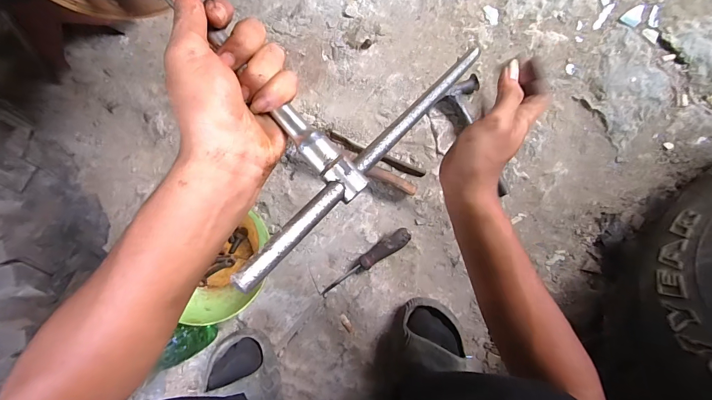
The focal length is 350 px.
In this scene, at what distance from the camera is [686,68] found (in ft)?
2.07

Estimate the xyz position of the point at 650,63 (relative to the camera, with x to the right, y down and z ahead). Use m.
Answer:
(0.530, -0.246, 0.632)

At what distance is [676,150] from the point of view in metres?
0.63

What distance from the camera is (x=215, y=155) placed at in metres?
0.22

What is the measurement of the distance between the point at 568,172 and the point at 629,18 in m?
0.31

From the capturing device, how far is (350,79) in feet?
2.08

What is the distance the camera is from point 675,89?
0.63 meters

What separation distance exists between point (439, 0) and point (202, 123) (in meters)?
0.58

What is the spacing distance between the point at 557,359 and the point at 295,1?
0.66 m

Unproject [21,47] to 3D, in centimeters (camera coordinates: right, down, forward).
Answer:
(-54.4, -24.8, 57.3)

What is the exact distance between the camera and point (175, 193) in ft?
0.72

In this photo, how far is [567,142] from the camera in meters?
0.63

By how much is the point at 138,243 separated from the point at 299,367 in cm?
43.0

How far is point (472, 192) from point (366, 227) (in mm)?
295

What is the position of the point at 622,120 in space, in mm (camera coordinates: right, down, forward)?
(470, -141, 621)

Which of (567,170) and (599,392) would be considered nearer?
(599,392)

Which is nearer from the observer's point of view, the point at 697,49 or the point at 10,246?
the point at 10,246

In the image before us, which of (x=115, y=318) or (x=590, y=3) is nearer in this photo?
(x=115, y=318)

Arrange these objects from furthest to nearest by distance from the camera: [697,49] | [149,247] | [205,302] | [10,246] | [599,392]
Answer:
1. [697,49]
2. [205,302]
3. [10,246]
4. [599,392]
5. [149,247]

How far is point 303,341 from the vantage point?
58.9 centimetres

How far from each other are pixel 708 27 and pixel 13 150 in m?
1.11

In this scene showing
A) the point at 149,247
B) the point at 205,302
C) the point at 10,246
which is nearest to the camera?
the point at 149,247

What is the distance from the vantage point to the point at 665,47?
63.2cm
